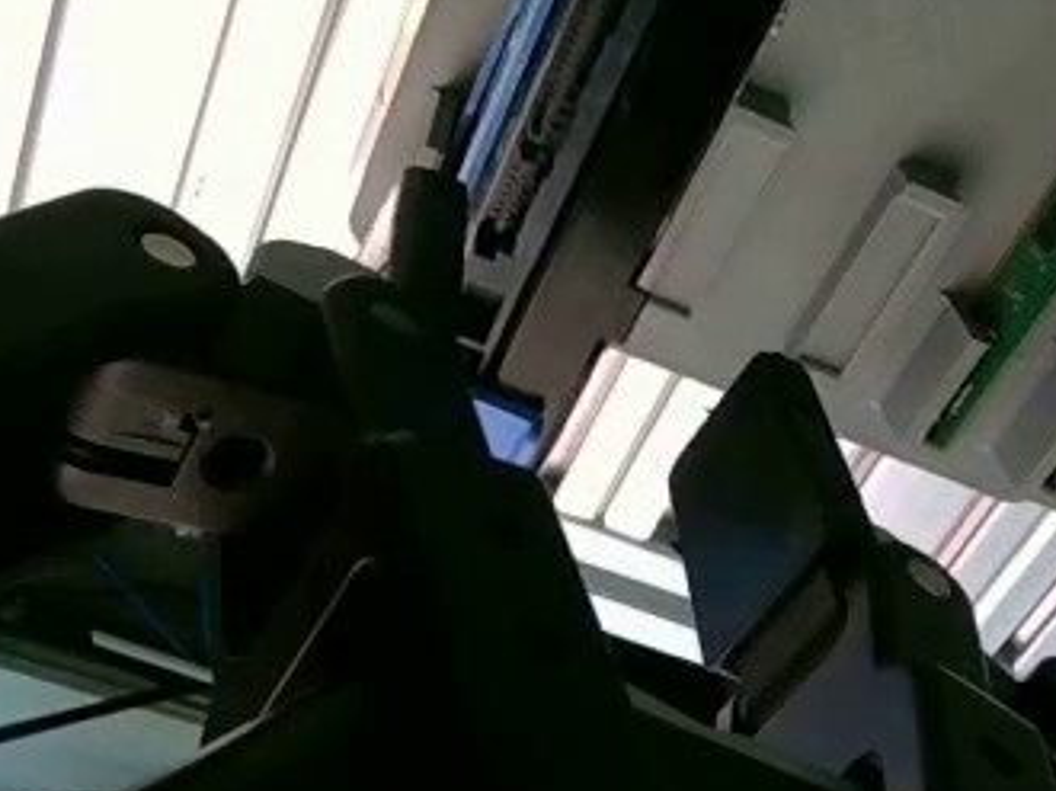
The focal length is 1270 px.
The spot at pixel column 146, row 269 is 208 mm above the table.
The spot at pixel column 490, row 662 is 243 mm above the table.
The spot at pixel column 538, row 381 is 153 mm above the table.
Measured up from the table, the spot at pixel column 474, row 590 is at 237 mm.
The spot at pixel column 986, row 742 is 233 mm above the table.
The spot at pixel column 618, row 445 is 0 mm above the table.
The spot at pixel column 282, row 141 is 0 mm above the table.
